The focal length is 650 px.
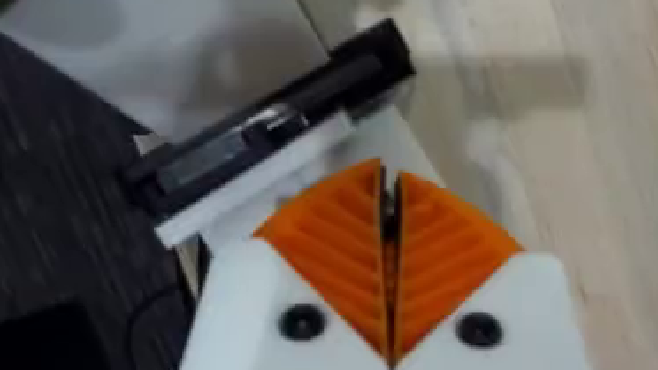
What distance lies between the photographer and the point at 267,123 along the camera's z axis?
0.199m

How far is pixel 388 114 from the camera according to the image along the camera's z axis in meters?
0.215

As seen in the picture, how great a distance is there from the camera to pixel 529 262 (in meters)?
0.134

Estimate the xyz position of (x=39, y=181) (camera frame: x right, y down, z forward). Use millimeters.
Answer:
(-593, -9, 1377)

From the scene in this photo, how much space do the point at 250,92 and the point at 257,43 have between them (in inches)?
0.91

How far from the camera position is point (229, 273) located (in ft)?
0.438

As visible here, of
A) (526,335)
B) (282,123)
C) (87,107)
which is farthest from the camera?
(87,107)

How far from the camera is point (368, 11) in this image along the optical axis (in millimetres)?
378

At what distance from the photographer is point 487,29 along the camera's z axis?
372 millimetres

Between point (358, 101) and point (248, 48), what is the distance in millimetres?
50

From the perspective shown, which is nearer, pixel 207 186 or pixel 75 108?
pixel 207 186

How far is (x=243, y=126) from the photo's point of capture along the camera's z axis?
19.8cm

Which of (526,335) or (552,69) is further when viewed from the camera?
(552,69)

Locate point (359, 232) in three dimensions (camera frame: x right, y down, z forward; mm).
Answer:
(7, 11, 147)

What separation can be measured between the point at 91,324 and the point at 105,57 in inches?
55.05

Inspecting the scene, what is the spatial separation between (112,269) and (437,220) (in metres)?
1.347

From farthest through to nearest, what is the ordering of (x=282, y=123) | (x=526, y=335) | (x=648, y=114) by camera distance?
(x=648, y=114) > (x=282, y=123) > (x=526, y=335)

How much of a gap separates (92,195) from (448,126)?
1131 mm

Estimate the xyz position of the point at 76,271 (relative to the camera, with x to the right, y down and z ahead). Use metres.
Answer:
(-0.527, 0.181, 1.410)

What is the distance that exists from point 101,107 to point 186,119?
3.991 ft

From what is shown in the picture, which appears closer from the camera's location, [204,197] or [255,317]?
[255,317]

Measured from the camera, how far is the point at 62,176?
136.8 cm

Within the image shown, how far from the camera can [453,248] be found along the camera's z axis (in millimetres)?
141
